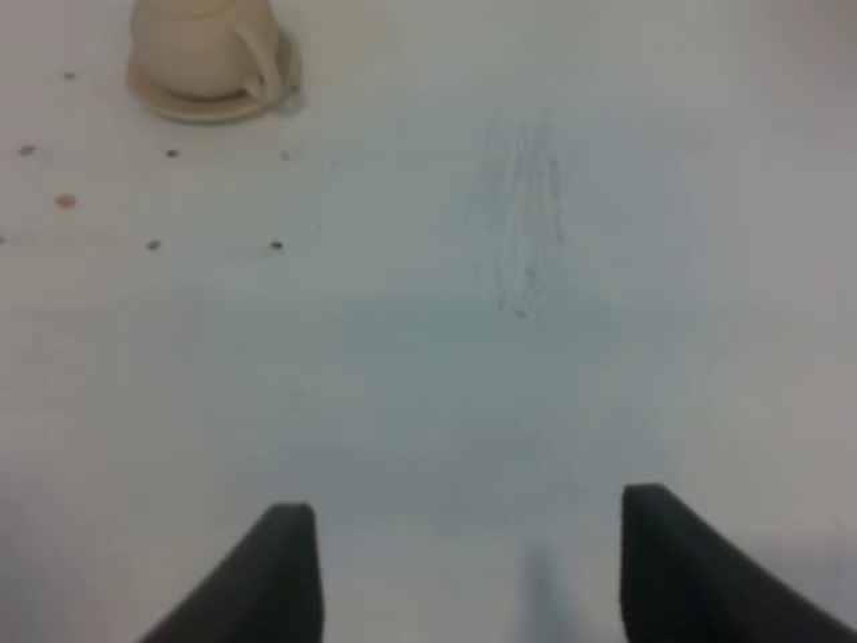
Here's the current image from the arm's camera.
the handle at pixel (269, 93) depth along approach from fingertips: 42.2 centimeters
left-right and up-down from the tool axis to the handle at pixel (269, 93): 8.9 centimeters to the left, 1.0 centimeters up
